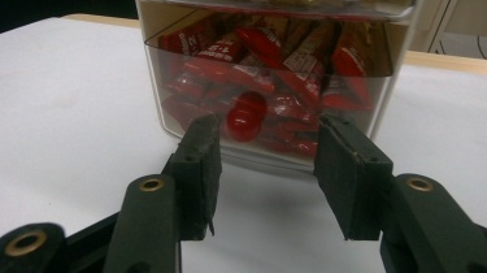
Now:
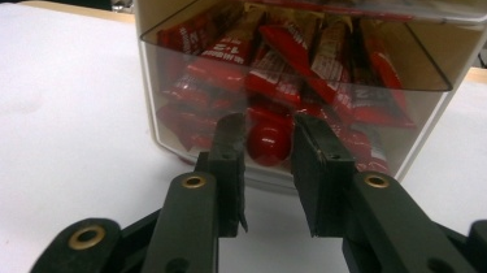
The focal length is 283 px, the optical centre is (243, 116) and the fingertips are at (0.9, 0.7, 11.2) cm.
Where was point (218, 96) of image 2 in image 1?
[210, 88]
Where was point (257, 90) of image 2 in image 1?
[239, 82]
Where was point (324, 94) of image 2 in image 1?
[293, 83]
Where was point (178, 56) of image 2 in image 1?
[177, 56]
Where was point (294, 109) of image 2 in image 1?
[269, 97]
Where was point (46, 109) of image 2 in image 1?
[81, 104]
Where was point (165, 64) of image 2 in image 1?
[167, 63]
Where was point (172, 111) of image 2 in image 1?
[174, 102]
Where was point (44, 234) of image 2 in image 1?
[78, 200]
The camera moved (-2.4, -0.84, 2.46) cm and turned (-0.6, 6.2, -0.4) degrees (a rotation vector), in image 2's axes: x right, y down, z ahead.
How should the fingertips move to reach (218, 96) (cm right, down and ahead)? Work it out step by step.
In image 1: (210, 88)
Lens distortion: small
With the camera's turn undone = (210, 88) rotated by (0.6, -6.2, 0.4) degrees = (179, 84)
Disparity in x = 179 - 218 = -39 px
Pixels from centre = 179 - 243 = -64 px
Depth = (focal length * move right - pixels from centre * move ahead) / disparity = (283 * (-2.4) - (-64) * 2.46) / (-39) = (-679.2 - (-157.44)) / (-39) = -521.76 / (-39) = 13.4 cm
Right of the camera = (x - centre x) * depth / focal length = (218 - 243) * 13.4 / 283 = -1.2 cm
Down from the camera = (y - centre y) * depth / focal length = (96 - 116) * 13.4 / 283 = -0.9 cm
Offset = (right, down, depth) - fingertips = (-1.2, -0.9, 13.4) - (0.9, 0.7, 11.2) = (-2.1, -1.6, 2.2) cm
Is that point where the fingertips would close? no
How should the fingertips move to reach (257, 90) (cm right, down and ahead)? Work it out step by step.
In image 1: (239, 82)
Lens distortion: small
With the camera's turn undone = (239, 82) rotated by (0.6, -6.2, 0.4) degrees = (208, 79)
Disparity in x = 208 - 257 = -49 px
Pixels from centre = 208 - 243 = -35 px
Depth = (focal length * move right - pixels from centre * move ahead) / disparity = (283 * (-2.4) - (-35) * 2.46) / (-49) = (-679.2 - (-86.1)) / (-49) = -593.1 / (-49) = 12.1 cm
Right of the camera = (x - centre x) * depth / focal length = (257 - 243) * 12.1 / 283 = 0.6 cm
Down from the camera = (y - centre y) * depth / focal length = (90 - 116) * 12.1 / 283 = -1.1 cm
Offset = (right, down, depth) - fingertips = (0.6, -1.1, 12.1) - (0.9, 0.7, 11.2) = (-0.3, -1.8, 0.9) cm
Is that point where the fingertips would close? maybe
